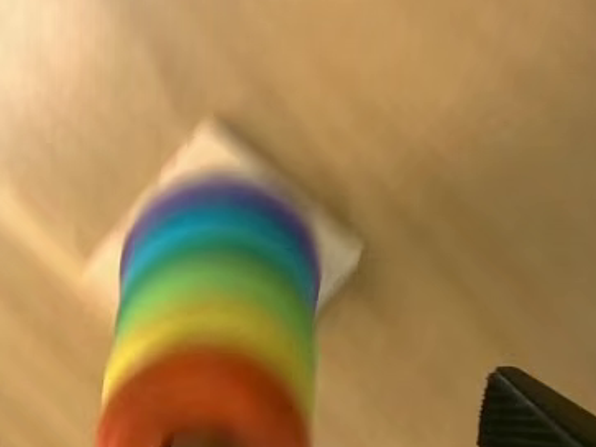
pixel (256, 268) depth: 0.18 metres
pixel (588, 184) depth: 0.29 metres
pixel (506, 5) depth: 0.27 metres
